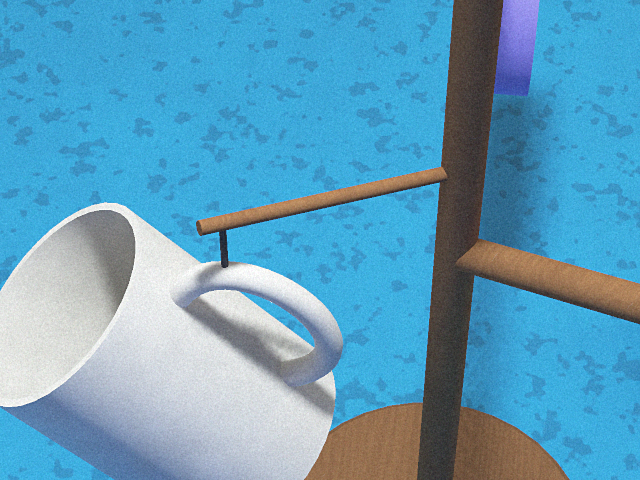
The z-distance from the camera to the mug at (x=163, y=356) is 25.6 in.
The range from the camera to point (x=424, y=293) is 37.7 in.
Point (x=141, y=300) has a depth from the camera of 25.4 in.
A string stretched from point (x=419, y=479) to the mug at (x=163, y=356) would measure 7.9 in.
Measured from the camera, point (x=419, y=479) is 32.1 in away.
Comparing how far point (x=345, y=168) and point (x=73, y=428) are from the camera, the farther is point (x=345, y=168).
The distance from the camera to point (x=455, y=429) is 30.8 in.
